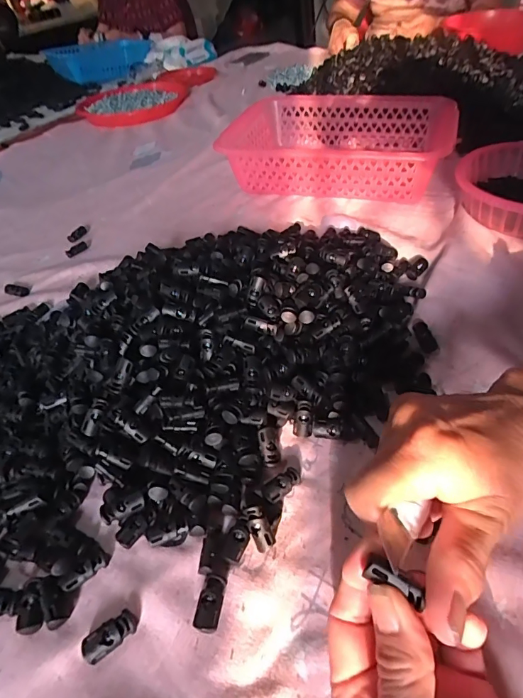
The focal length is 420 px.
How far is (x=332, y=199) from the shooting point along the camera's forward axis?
55.1cm

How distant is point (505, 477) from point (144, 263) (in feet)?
1.169

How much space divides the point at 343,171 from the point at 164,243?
24.4cm

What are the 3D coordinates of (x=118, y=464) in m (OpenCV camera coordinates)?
(-0.097, 0.078, 0.297)

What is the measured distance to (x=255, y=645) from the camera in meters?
0.233

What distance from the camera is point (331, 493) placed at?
0.284 m

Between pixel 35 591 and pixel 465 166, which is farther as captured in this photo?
pixel 465 166

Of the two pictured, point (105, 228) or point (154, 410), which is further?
point (105, 228)

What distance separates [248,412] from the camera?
0.316 m

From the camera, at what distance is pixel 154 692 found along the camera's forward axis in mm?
228

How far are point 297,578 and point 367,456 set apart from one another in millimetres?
91

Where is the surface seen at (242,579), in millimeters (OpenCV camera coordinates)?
(-11, 136, 257)

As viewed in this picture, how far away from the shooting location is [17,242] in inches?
22.64

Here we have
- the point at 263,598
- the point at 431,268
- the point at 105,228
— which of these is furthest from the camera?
the point at 105,228

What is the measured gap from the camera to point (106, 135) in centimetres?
85.4

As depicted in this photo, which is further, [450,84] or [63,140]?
[63,140]

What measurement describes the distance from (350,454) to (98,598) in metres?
0.180

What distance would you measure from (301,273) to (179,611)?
0.881ft

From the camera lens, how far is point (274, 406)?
1.044 feet

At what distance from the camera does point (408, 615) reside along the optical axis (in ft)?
0.561

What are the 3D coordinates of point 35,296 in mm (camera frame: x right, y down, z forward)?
(-252, -60, 484)

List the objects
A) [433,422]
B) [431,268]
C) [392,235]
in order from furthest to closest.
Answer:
[392,235]
[431,268]
[433,422]

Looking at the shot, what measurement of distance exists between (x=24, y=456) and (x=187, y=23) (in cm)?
156.7
